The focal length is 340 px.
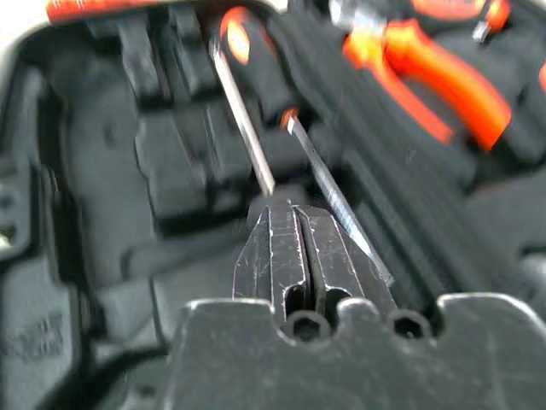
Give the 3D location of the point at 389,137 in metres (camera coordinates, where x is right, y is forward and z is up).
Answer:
(0.049, 0.138, 0.027)

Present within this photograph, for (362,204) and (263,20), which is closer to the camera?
(362,204)

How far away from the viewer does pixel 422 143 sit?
13.9cm

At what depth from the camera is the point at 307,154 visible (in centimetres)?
12.7

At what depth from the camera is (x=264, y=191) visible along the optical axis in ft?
0.40

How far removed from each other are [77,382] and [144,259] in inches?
1.72

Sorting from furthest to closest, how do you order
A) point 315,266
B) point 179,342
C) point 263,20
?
point 263,20
point 315,266
point 179,342

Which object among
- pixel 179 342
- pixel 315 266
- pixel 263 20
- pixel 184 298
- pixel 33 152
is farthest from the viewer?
pixel 263 20

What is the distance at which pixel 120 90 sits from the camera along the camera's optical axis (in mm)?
184

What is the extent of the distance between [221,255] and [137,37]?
0.14 m

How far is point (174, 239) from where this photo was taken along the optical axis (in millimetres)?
129

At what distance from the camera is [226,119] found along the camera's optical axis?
0.16 meters

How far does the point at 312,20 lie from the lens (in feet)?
0.61

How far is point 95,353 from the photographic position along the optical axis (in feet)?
0.33

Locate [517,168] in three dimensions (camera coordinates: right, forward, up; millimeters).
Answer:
(104, 140, 14)

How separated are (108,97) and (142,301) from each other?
4.89 inches

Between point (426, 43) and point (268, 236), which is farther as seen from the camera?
point (426, 43)

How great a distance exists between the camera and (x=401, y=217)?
0.12 meters

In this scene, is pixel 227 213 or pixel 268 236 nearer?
pixel 268 236

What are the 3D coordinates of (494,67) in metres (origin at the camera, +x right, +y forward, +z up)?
(0.112, 0.166, 0.068)

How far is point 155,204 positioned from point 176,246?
0.02m

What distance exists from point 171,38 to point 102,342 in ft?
0.54

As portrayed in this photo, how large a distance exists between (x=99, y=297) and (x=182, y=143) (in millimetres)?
70
